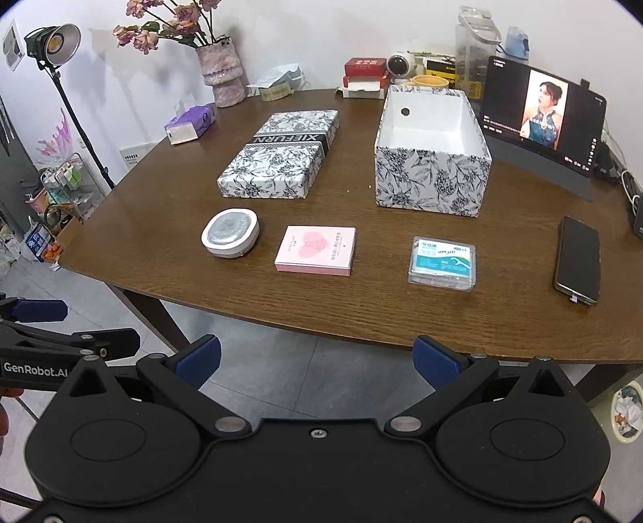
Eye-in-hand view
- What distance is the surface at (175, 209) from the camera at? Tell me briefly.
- Measured from the camera, the surface at (175, 209) is 54.4 cm away.
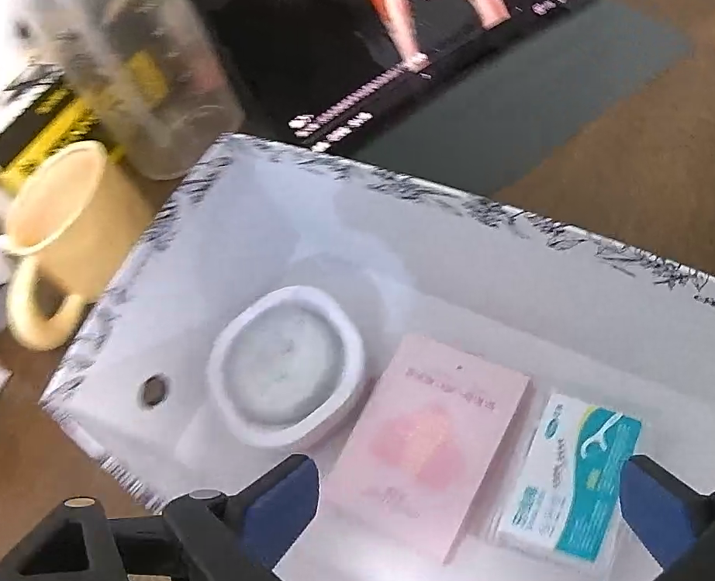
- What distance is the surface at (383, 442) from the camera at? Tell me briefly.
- Measured from the camera, the surface at (383, 442) is 28.3 cm away.
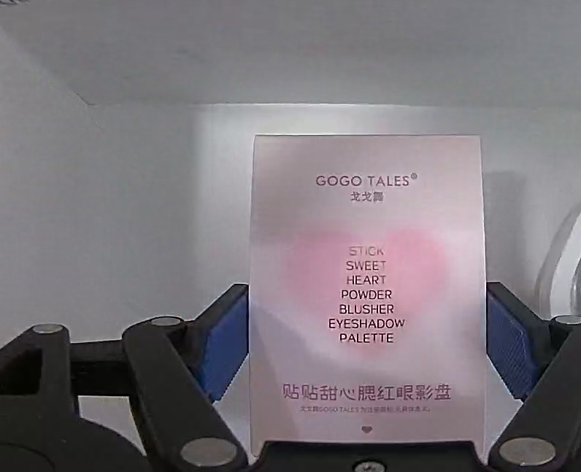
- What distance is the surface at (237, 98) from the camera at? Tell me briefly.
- Measured from the camera, the surface at (237, 98) is 20.6 cm away.
